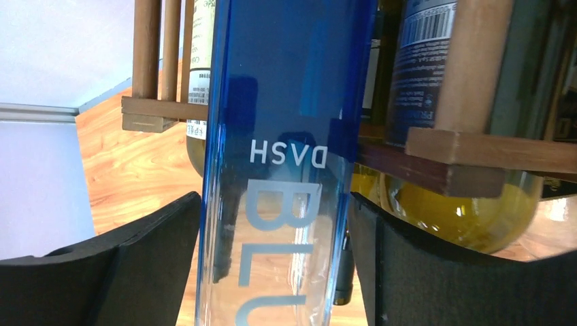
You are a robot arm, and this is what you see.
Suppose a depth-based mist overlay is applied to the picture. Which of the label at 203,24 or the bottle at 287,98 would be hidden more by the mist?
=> The label
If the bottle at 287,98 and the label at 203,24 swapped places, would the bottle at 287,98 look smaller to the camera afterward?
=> Yes
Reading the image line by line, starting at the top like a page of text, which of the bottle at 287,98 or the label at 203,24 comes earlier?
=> The label
